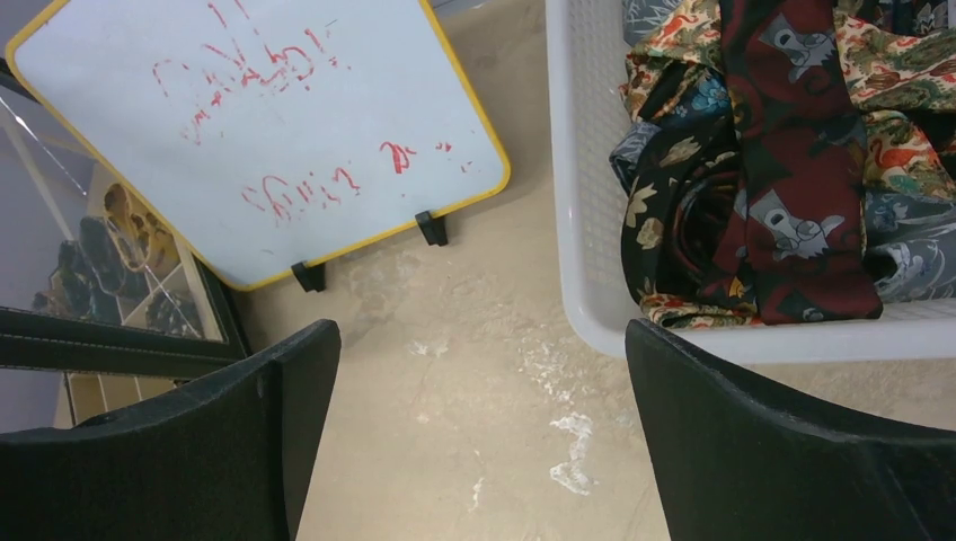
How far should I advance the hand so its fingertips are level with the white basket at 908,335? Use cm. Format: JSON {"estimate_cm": 3.5}
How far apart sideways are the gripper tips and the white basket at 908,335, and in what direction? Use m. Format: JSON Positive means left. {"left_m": -0.193}
